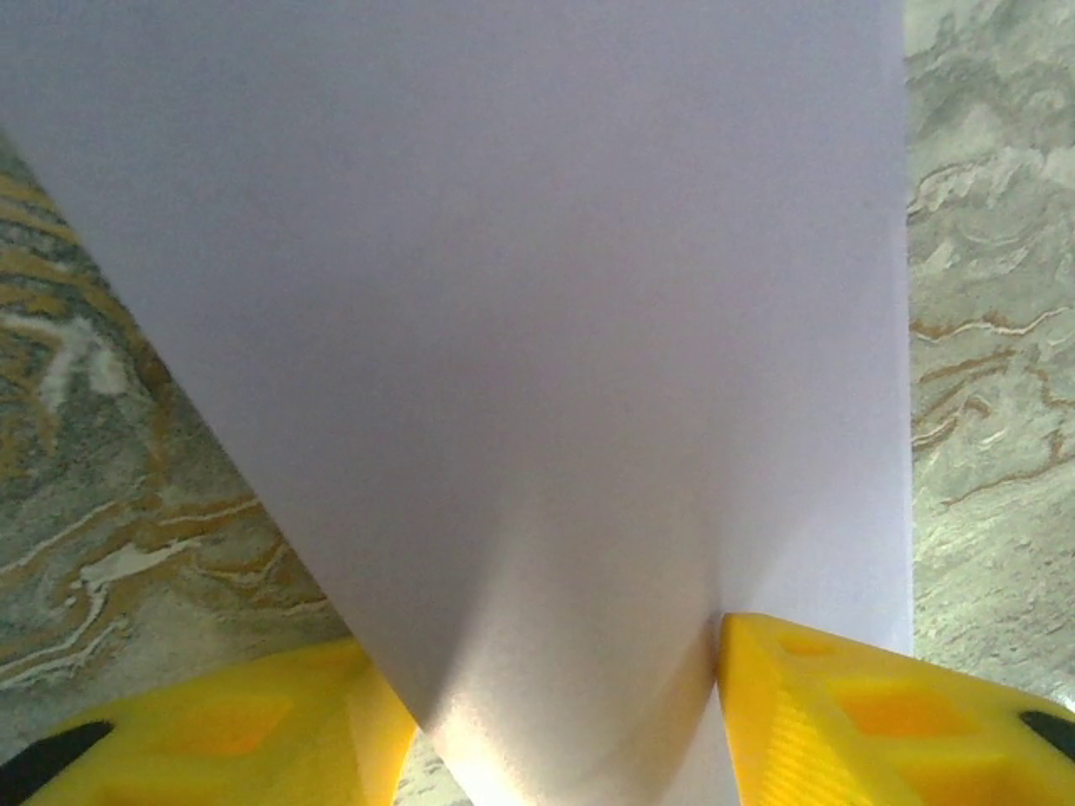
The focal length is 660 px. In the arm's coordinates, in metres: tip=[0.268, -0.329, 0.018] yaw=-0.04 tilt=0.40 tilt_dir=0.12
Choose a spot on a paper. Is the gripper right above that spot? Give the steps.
Paper: pixel (524, 289)
Spot straight below the gripper: (555, 651)
Offset right in the picture ≈ -0.004 m
Offset up in the picture ≈ 0.053 m
Picture right, in the arm's axes = (cos(yaw), sin(yaw)) = (cos(-0.04), sin(-0.04)) = (0.999, -0.040)
Picture up, in the arm's axes = (-sin(yaw), cos(yaw)) = (0.040, 0.999)
Move = offset right × picture right + offset up × picture up = -0.004 × (0.999, -0.040) + 0.053 × (0.040, 0.999) = (-0.002, 0.053) m
New position = tip + move = (0.268, -0.329) + (-0.002, 0.053) = (0.266, -0.276) m
Length of the move = √((-0.002)² + 0.053²) = 0.053 m
Lined up (within 0.02 m)? 0.053 ≥ 0.02, so no
